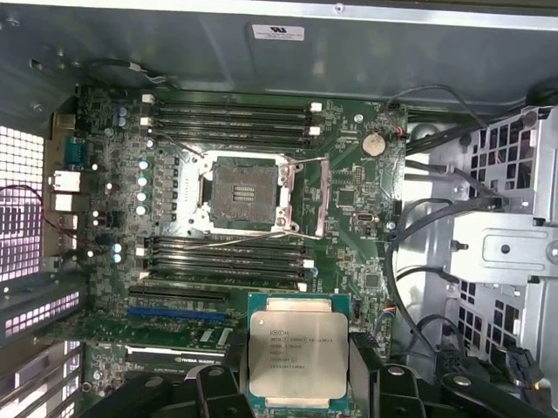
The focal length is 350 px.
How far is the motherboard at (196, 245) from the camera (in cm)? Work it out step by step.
Physical size ≈ 27.9 cm
Edge pixels: (78, 240), (382, 255)
Size in pixels = √((382 − 78)² + (255 − 240)²) = 304 px
Distance from the camera = focal length × physical size ÷ size in pixels = 350 × 27.9 ÷ 304 = 32.1 cm
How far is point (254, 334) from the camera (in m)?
0.15
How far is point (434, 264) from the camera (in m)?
0.33
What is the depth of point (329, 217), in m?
0.32
